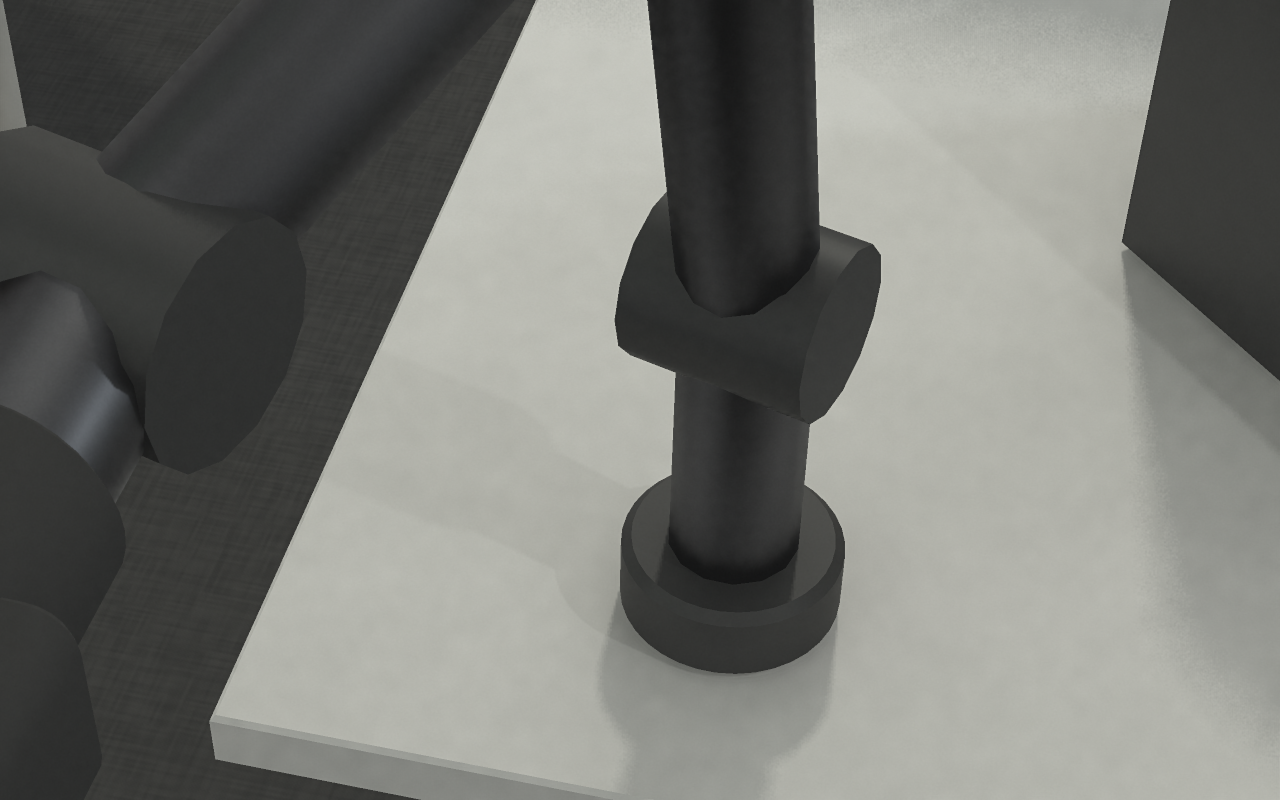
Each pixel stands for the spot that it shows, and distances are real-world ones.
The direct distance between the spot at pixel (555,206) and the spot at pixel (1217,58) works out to 31 cm.
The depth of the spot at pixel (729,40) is 73 cm.
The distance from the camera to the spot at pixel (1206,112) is 105 cm.
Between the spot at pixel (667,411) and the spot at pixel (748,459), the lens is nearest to the spot at pixel (748,459).
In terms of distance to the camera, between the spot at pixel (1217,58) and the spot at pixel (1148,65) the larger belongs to the spot at pixel (1148,65).
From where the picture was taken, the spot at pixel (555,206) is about 115 cm away.
